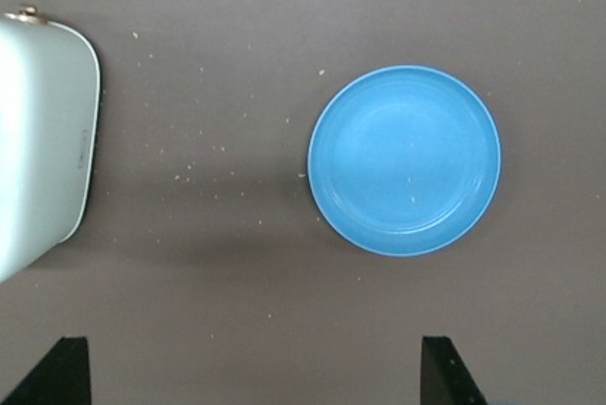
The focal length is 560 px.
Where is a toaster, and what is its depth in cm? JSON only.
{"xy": [44, 144], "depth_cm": 46.1}
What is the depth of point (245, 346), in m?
0.626
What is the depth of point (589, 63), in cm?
58.7
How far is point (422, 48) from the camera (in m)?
0.584
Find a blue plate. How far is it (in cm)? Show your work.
Position in the image: (405, 160)
Edges: (306, 161), (500, 161)
Apparent span = 500 - 306 = 194 px
Real span: about 20.2 cm
Depth = focal length * real span / apparent span = 560 * 20.2 / 194 = 58.3 cm
